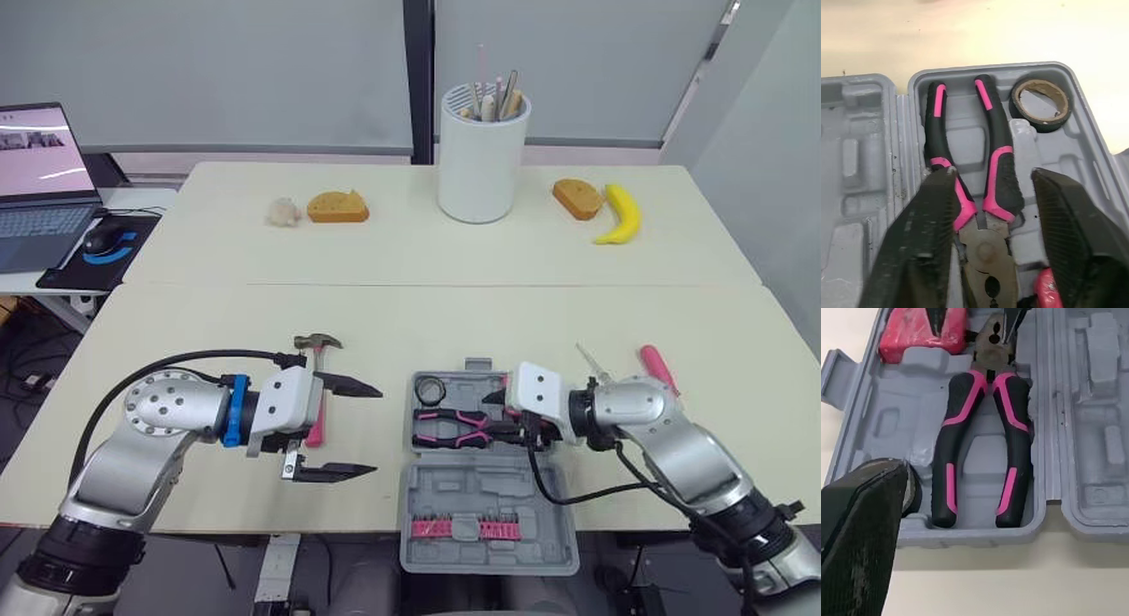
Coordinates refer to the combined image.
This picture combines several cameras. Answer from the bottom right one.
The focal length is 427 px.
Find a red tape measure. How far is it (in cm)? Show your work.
Location: (906, 329)
Edges: (885, 328), (967, 328)
Size in pixels = 967 − 885 = 82 px
True size ≈ 5.7 cm
Depth = focal length × true size / size in pixels = 427 × 5.7 / 82 = 29.7 cm
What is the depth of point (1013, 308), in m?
0.217
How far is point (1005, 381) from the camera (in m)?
0.251
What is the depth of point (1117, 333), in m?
0.270
